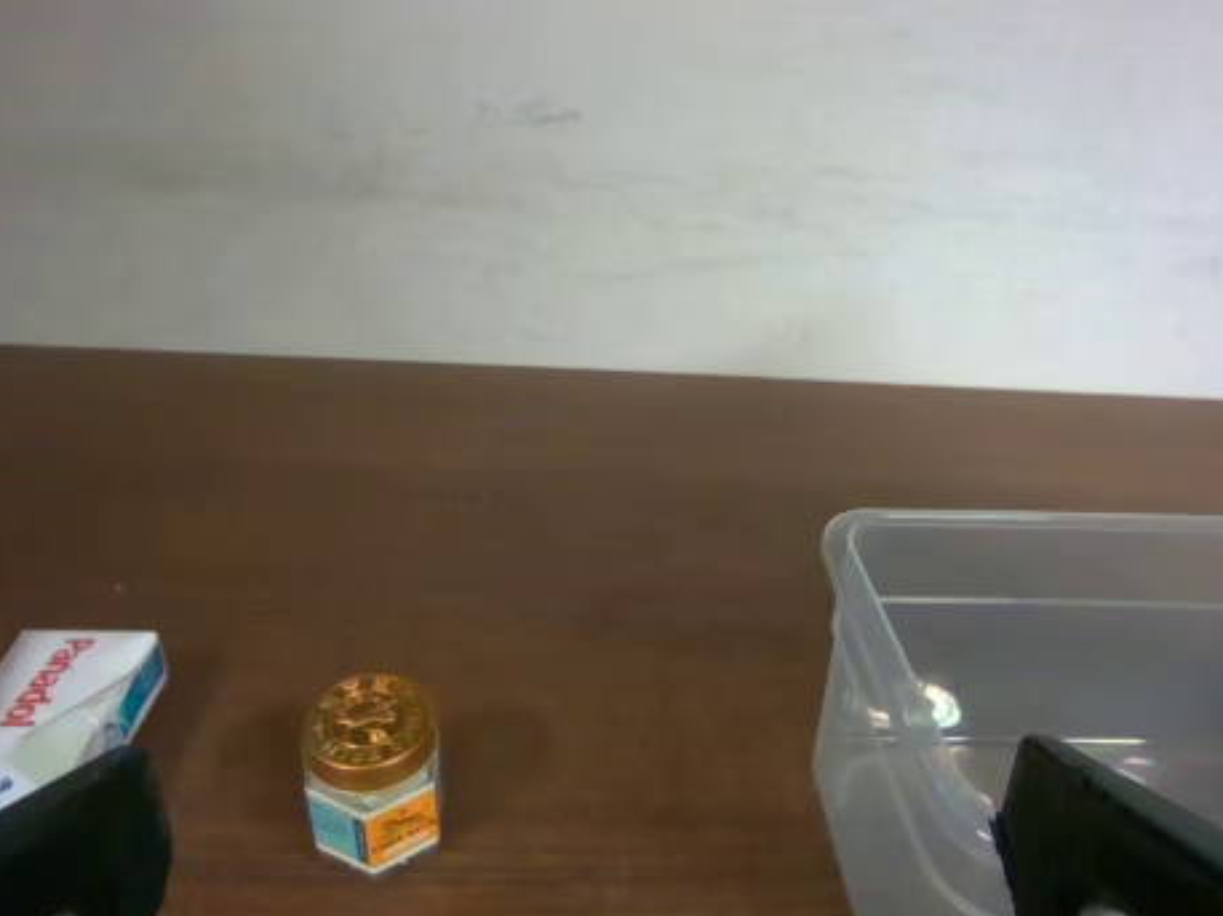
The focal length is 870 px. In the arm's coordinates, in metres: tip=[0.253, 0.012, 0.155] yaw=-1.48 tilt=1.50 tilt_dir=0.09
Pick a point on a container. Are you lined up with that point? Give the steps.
Container: pixel (1216, 644)
Going straight down, the gripper lands: below the picture
Error right in the picture ≈ 0.228 m
Error up in the picture ≈ 0.174 m
Picture right, in the arm's axes = (cos(yaw), sin(yaw)) = (cos(-1.48), sin(-1.48)) = (0.091, -0.996)
Picture up, in the arm's axes = (-sin(yaw), cos(yaw)) = (0.996, 0.091)
Move = error right × picture right + error up × picture up = 0.228 × (0.091, -0.996) + 0.174 × (0.996, 0.091) = (0.194, -0.211) m
Goal = tip + move = (0.253, 0.012) + (0.194, -0.211) = (0.447, -0.199) m
Length of the move = √(0.194² + (-0.211)²) = 0.287 m
Lined up (within 0.02 m)? 0.287 ≥ 0.02, so no
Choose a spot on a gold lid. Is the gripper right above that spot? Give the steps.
Gold lid: pixel (372, 719)
Going straight down, the gripper lands: below the picture
Error right in the picture ≈ -0.062 m
Error up in the picture ≈ 0.125 m
Picture right, in the arm's axes = (cos(yaw), sin(yaw)) = (cos(-1.48), sin(-1.48)) = (0.091, -0.996)
Picture up, in the arm's axes = (-sin(yaw), cos(yaw)) = (0.996, 0.091)
Move = error right × picture right + error up × picture up = -0.062 × (0.091, -0.996) + 0.125 × (0.996, 0.091) = (0.119, 0.073) m
Goal = tip + move = (0.253, 0.012) + (0.119, 0.073) = (0.372, 0.085) m
Length of the move = √(0.119² + 0.073²) = 0.140 m
Lined up (within 0.02 m)? 0.140 ≥ 0.02, so no
